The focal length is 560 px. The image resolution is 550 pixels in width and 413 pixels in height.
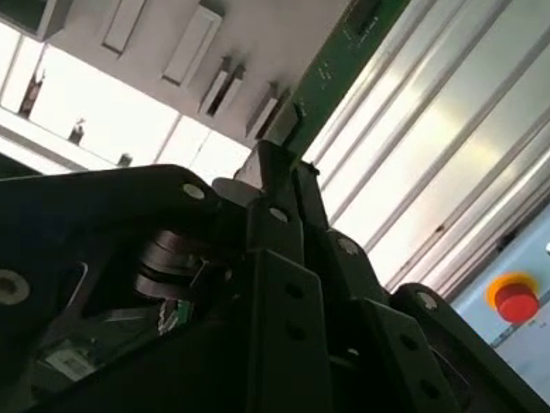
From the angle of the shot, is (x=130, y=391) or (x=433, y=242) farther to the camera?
(x=433, y=242)

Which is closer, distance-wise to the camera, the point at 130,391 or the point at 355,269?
the point at 130,391

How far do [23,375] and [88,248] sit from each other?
0.026 m

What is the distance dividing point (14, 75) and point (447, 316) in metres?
0.357

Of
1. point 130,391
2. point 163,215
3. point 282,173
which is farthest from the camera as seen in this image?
point 282,173

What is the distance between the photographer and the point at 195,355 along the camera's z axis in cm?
8.0

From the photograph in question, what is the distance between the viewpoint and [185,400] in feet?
0.237

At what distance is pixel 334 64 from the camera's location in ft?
0.555

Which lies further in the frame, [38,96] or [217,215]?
[38,96]

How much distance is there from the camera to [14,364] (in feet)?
0.231

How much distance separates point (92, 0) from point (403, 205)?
265 mm

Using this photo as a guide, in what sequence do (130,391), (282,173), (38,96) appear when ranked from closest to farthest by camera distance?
(130,391) → (282,173) → (38,96)

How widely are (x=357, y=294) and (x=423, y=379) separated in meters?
0.027

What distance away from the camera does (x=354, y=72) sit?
0.549 feet

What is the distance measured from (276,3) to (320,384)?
1.023ft

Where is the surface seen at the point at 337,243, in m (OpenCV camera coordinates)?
(0.014, 0.009, 0.132)

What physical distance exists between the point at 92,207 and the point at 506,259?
1.272 feet

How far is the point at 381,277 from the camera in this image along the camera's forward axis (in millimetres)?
473

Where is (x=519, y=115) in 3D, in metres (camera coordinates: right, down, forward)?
(0.170, -0.063, 0.398)

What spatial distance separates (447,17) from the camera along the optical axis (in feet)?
1.192

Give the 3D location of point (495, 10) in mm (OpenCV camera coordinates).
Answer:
(139, -124, 362)

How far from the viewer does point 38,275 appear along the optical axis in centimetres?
7.7

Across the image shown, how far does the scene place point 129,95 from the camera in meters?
0.389
